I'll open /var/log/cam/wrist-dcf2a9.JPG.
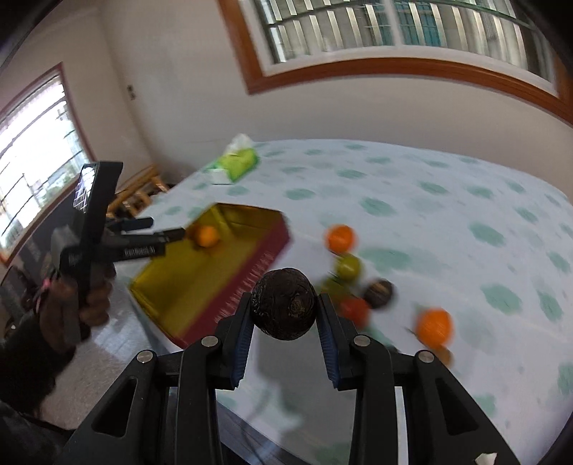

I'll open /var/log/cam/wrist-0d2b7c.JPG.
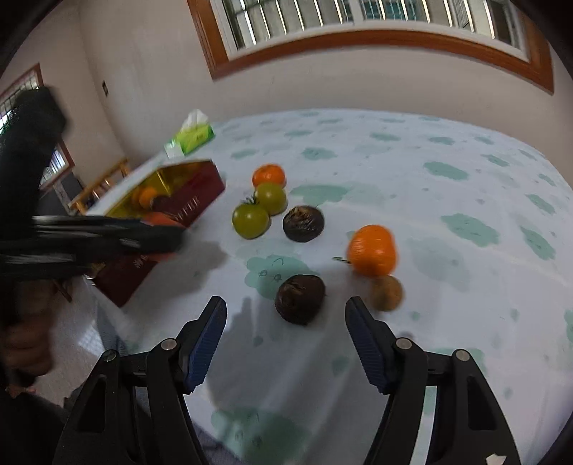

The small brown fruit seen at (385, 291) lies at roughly 13cm from the camera.
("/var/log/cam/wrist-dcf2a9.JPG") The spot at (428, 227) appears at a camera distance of 29cm.
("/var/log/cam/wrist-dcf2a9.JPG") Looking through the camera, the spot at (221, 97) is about 107cm away.
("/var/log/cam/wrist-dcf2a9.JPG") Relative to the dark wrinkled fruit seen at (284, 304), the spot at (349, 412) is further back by 5cm.
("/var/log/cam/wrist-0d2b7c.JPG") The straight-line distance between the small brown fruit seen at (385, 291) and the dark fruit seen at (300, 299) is 6cm.
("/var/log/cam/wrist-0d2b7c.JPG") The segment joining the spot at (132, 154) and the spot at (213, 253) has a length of 277cm.
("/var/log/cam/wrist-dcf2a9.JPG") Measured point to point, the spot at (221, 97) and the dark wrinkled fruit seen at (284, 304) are 137cm apart.
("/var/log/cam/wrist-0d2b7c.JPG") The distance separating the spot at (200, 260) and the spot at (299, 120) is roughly 47cm.
